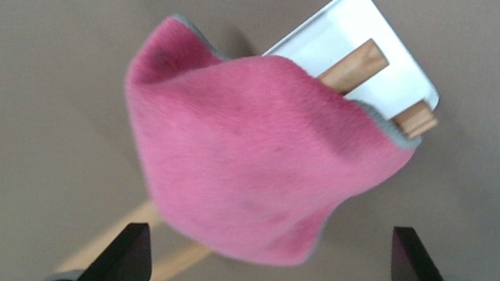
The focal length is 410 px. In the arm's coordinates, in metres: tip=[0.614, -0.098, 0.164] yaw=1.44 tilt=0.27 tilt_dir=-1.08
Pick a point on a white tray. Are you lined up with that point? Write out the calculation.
White tray: at (350, 20)
Where the gripper would land: (296, 196)
Offset right in the image ≈ 0.013 m
Offset up in the image ≈ 0.078 m
Image right, in the arm's axes = (cos(yaw), sin(yaw)) = (cos(1.44), sin(1.44)) = (0.130, 0.991)
Image up, in the arm's axes = (-sin(yaw), cos(yaw)) = (-0.991, 0.130)
Move = offset right × image right + offset up × image up = 0.013 × (0.130, 0.991) + 0.078 × (-0.991, 0.130) = (-0.076, 0.023) m
Target = tip + move = (0.614, -0.098) + (-0.076, 0.023) = (0.538, -0.075) m
Distance to move = √((-0.076)² + 0.023²) = 0.079 m
Lined up (within 0.02 m)? 0.079 ≥ 0.02, so no
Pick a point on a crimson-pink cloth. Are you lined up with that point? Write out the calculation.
Crimson-pink cloth: at (253, 150)
Where the gripper would land: (296, 196)
Offset right in the image ≈ -0.017 m
Offset up in the image ≈ 0.029 m
Image right, in the arm's axes = (cos(yaw), sin(yaw)) = (cos(1.44), sin(1.44)) = (0.130, 0.991)
Image up, in the arm's axes = (-sin(yaw), cos(yaw)) = (-0.991, 0.130)
Move = offset right × image right + offset up × image up = -0.017 × (0.130, 0.991) + 0.029 × (-0.991, 0.130) = (-0.031, -0.013) m
Target = tip + move = (0.614, -0.098) + (-0.031, -0.013) = (0.583, -0.111) m
Distance to move = √((-0.031)² + (-0.013)²) = 0.034 m
Lined up (within 0.02 m)? 0.034 ≥ 0.02, so no
